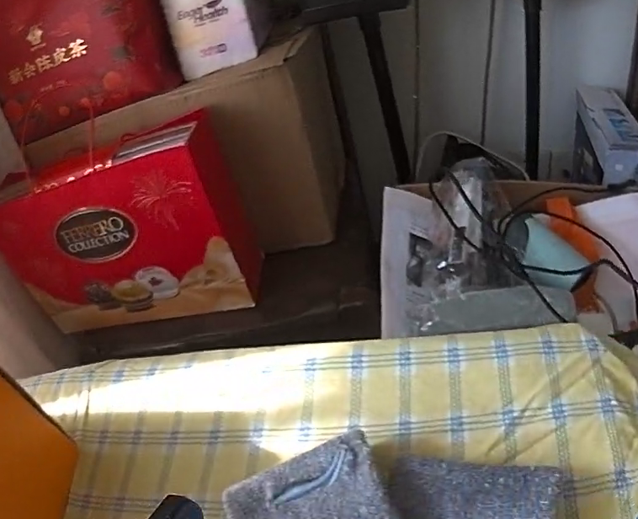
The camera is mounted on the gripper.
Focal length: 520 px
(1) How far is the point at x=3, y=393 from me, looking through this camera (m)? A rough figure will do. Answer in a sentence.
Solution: It's 0.26 m away.
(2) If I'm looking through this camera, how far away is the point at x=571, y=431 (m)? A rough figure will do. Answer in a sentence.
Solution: I'd estimate 0.24 m.
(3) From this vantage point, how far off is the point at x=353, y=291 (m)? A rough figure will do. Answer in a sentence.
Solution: I'd estimate 0.62 m.
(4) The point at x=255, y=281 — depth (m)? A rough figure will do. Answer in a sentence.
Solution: I'd estimate 0.66 m.
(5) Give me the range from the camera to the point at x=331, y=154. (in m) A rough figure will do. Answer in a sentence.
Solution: I'd estimate 0.74 m.
